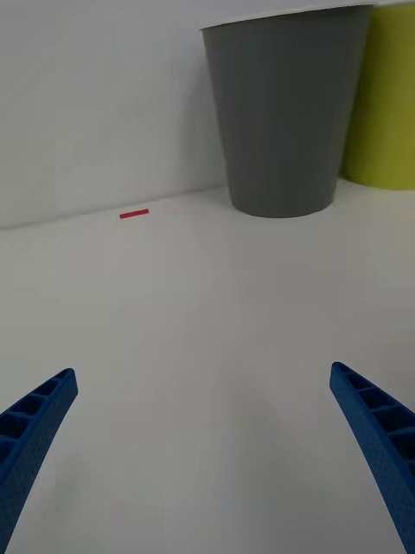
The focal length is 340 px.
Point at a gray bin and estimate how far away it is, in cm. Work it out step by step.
Position in the image: (284, 109)
Opposite edges: (287, 10), (303, 215)
Size in the image = sqrt((303 - 287)^2 + (215 - 10)^2) = 206 px
Real size ≈ 22.8 cm
Depth = focal length * real size / size in the image = 340 * 22.8 / 206 = 37.6 cm
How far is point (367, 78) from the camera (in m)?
0.455
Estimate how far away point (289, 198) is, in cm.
44.9
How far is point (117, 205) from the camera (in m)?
0.569
